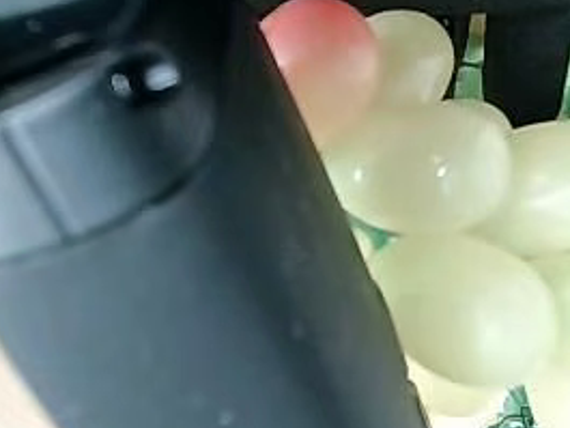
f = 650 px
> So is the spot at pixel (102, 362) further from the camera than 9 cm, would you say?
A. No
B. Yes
A.
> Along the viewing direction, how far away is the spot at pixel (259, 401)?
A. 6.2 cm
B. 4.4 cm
A.
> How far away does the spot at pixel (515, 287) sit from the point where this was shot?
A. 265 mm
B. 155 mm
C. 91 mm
C.
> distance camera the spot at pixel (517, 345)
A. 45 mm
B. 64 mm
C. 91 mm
C.
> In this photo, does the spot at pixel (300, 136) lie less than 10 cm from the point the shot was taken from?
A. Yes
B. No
A.
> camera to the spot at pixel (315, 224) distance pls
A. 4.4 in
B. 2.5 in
B.
